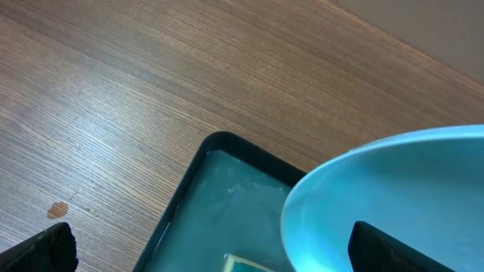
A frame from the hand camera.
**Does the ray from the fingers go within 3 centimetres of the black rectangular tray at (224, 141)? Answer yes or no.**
No

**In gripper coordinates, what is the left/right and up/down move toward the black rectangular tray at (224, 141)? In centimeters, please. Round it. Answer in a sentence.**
Move the gripper 1 centimetre right and 6 centimetres down.

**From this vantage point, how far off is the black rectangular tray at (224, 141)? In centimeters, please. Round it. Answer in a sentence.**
Its depth is about 29 centimetres.

